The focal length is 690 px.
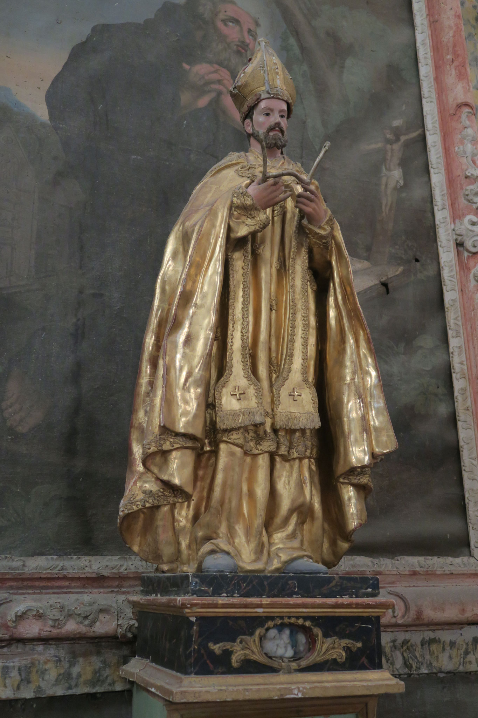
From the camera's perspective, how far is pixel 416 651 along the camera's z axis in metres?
3.75

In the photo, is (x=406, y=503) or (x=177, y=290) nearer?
(x=177, y=290)

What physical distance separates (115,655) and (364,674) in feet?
4.87

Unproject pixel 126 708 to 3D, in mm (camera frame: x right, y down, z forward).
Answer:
(-528, 1637, 3230)

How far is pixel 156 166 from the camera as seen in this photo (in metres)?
4.24

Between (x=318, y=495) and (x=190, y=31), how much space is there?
333 cm

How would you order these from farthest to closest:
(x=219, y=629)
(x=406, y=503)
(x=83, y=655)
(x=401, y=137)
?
(x=401, y=137) > (x=406, y=503) > (x=83, y=655) > (x=219, y=629)

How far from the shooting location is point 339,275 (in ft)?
9.52

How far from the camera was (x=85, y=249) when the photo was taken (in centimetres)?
393

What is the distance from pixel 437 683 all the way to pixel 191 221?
9.21 ft

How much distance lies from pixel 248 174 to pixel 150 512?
144 cm

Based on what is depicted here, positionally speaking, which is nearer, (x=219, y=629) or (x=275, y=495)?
(x=219, y=629)

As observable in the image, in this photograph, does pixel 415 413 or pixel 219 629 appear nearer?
pixel 219 629

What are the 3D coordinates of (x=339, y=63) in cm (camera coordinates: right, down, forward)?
(72, -212, 495)

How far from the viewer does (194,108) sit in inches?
175

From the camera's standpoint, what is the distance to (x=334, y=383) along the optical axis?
2.77 m

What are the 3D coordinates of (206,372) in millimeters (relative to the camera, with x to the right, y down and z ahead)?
(-116, 47, 2488)

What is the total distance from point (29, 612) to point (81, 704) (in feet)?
1.57

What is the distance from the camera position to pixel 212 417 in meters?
2.57

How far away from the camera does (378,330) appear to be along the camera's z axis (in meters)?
4.50

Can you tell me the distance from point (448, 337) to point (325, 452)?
2.11 meters

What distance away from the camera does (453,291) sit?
15.4 feet

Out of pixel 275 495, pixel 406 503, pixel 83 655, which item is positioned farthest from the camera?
pixel 406 503
